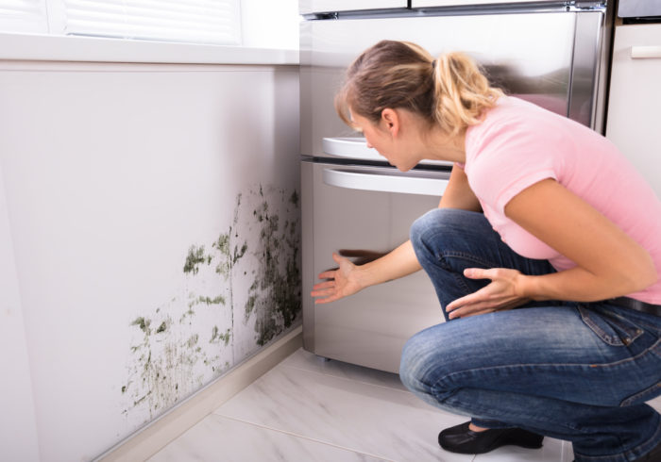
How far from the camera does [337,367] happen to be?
65.1 inches

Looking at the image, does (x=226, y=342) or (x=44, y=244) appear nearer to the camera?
(x=44, y=244)

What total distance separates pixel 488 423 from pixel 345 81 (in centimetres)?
70

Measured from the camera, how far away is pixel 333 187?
1458mm

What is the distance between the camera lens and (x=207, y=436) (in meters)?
1.34

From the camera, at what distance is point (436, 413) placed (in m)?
1.43

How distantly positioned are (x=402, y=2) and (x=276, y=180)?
549 millimetres

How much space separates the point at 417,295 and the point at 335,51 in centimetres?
59

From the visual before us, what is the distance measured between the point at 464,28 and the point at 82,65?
2.39ft

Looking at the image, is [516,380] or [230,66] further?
[230,66]

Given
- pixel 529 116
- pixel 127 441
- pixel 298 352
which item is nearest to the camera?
pixel 529 116

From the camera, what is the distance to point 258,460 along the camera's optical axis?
1.25 metres

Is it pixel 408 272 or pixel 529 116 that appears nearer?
pixel 529 116

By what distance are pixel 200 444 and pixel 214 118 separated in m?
0.71

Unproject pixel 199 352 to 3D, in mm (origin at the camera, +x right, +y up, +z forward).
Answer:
(-295, -274, 1380)

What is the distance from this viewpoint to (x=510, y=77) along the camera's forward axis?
1215mm

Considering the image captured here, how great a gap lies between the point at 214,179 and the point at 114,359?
44cm

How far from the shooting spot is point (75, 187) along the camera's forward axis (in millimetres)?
1027

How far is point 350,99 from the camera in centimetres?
98

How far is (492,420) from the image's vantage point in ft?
3.65

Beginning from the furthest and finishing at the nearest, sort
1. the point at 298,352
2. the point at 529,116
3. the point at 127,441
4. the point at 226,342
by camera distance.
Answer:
the point at 298,352 > the point at 226,342 > the point at 127,441 > the point at 529,116

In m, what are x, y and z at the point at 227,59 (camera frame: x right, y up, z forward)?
(-0.23, 0.37, 1.33)

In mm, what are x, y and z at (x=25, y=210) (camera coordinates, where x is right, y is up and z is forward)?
(-474, 32, 952)
